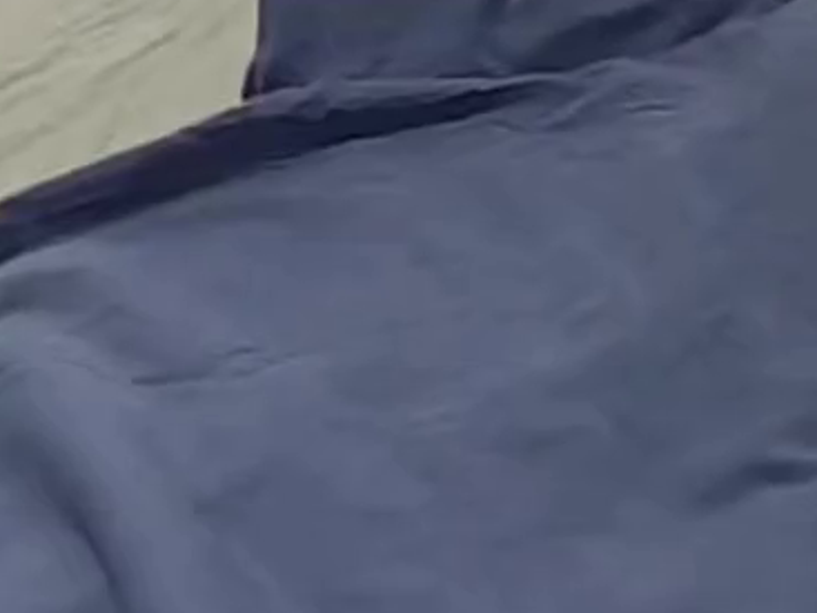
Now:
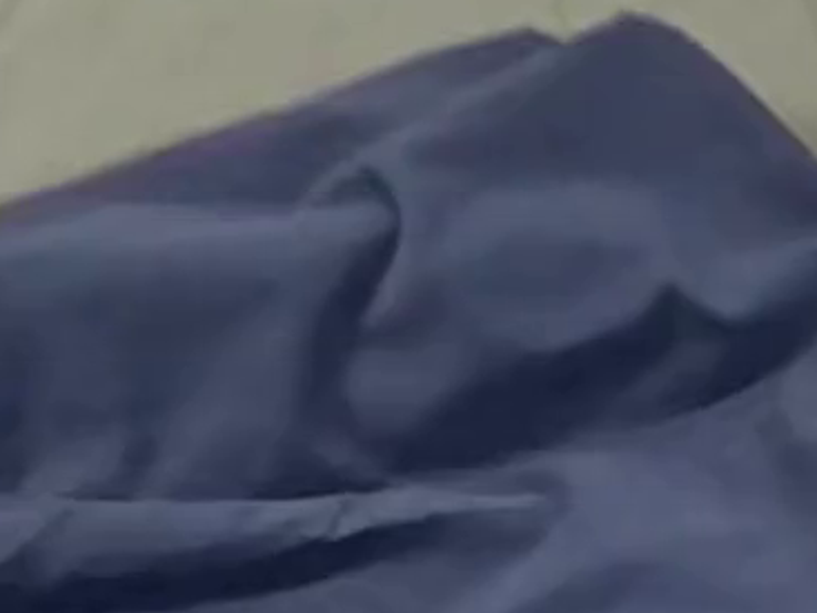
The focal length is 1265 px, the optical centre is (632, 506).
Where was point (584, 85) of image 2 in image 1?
out of view
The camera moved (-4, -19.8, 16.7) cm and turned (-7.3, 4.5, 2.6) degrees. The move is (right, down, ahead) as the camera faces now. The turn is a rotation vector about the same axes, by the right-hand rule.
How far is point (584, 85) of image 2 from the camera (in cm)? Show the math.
Same point in image 1: out of view, so can't triangulate
Depth ≈ 25.6 cm
